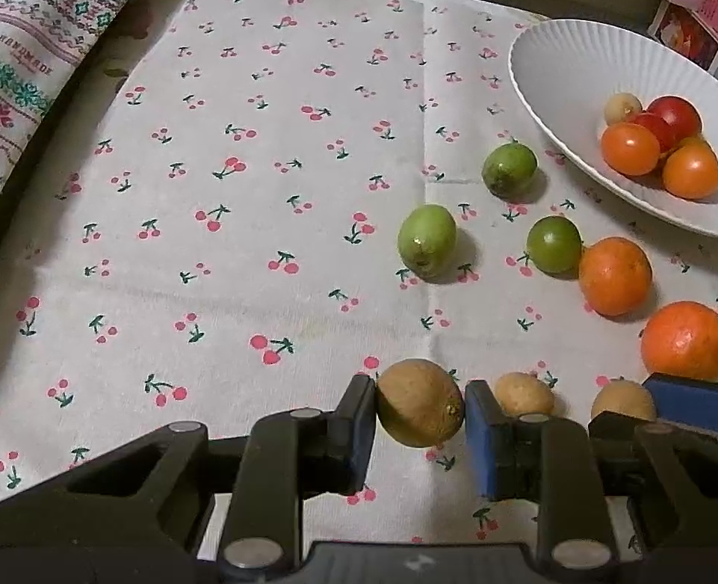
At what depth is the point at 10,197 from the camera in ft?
0.796

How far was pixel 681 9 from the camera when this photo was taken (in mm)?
1107

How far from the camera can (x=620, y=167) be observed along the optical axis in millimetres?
284

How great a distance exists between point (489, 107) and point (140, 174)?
8.48 inches

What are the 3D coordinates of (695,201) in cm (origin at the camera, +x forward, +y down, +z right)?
(28.7, -5.3, 20.0)

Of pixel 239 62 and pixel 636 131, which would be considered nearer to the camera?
pixel 636 131

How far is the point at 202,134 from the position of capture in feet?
0.954

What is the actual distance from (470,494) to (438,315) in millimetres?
80

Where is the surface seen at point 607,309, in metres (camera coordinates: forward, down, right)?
(0.243, 0.009, 0.116)

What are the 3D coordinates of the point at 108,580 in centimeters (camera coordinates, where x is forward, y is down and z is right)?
(5.5, 3.4, -3.0)

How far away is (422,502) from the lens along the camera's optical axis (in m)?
0.195

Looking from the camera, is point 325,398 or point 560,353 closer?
point 325,398

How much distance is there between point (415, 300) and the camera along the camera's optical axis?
246 millimetres

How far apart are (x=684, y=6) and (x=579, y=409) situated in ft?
4.263

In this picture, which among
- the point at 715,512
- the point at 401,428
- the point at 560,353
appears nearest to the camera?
the point at 715,512

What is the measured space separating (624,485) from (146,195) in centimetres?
24.5

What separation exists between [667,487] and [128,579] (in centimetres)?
7.5

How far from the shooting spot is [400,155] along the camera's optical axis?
29.9 centimetres

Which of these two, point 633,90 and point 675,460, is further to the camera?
point 633,90

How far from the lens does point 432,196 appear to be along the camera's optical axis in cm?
28.5

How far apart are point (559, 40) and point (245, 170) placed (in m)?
0.231

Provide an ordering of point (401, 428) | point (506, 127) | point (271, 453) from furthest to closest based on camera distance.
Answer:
1. point (506, 127)
2. point (401, 428)
3. point (271, 453)

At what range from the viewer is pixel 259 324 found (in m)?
0.229
